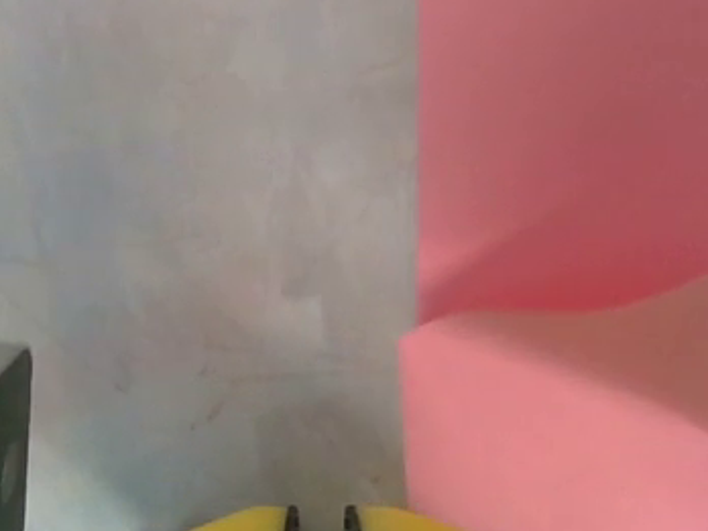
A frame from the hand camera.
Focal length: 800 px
The real-world distance between the surface at (690, 269) and the surface at (147, 228) is approximately 12 centimetres.
The real-world distance between the surface at (208, 145) and the paper at (643, 161) is approximately 9 centimetres.
The real-world distance between the surface at (43, 458) and the surface at (591, 285) is approximately 20 centimetres.
The real-world distance between the surface at (257, 212) and the surface at (112, 86) is approximately 5 centimetres.
